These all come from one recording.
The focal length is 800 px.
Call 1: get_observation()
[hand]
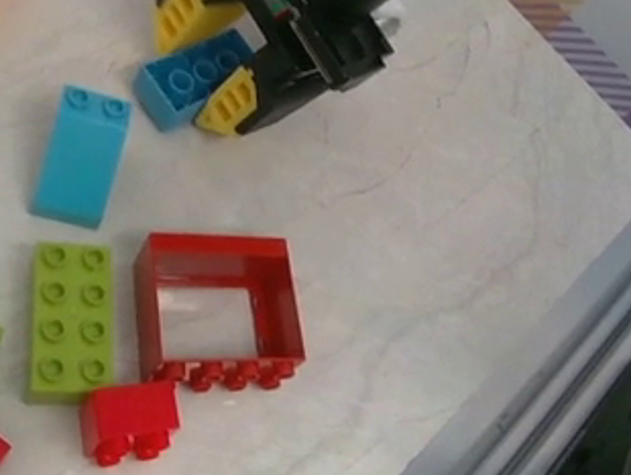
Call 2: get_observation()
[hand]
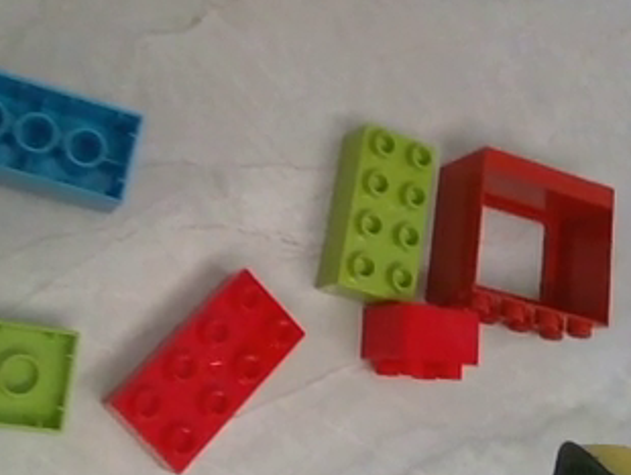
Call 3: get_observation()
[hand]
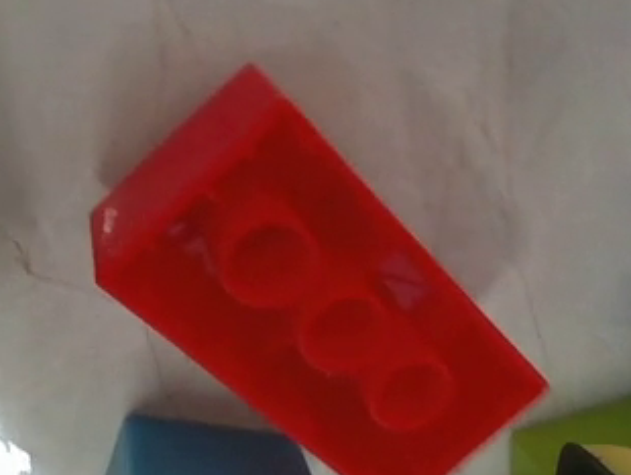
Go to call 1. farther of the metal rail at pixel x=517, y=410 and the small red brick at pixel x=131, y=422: metal rail
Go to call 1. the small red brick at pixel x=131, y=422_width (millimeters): 38
